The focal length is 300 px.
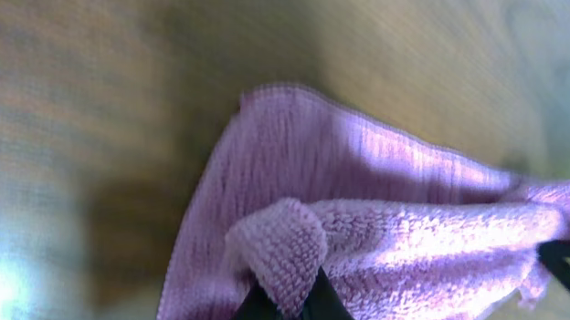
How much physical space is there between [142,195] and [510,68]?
0.277 m

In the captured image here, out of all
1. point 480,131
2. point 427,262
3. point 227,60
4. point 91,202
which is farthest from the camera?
point 480,131

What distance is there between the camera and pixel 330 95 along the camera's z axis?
146 mm

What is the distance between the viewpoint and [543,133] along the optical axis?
26.0 centimetres

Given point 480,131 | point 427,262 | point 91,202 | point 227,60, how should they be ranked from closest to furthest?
point 91,202 → point 227,60 → point 427,262 → point 480,131

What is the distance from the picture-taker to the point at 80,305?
9.7 cm

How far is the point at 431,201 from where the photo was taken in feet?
0.608

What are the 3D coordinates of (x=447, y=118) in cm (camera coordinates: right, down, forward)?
(10.6, -2.7, 19.1)

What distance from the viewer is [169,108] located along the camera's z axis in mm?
110

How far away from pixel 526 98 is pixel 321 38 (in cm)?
21.4

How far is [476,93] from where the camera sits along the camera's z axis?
0.208m

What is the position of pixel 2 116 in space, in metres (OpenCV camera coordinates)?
(-0.084, -0.013, 0.088)

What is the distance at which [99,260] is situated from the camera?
9.9cm

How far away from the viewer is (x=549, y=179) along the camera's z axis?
0.267 meters

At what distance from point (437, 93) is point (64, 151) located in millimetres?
195

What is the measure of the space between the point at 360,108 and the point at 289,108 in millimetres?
43

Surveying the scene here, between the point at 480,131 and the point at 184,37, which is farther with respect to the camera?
the point at 480,131

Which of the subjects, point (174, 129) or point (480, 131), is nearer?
point (174, 129)

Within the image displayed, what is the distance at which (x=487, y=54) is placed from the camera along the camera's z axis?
216 mm

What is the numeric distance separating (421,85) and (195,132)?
13.8 cm

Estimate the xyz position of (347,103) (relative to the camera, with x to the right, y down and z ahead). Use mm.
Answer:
(32, -29, 151)

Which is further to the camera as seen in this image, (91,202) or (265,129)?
(265,129)

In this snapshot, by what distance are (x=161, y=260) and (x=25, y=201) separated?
0.149ft
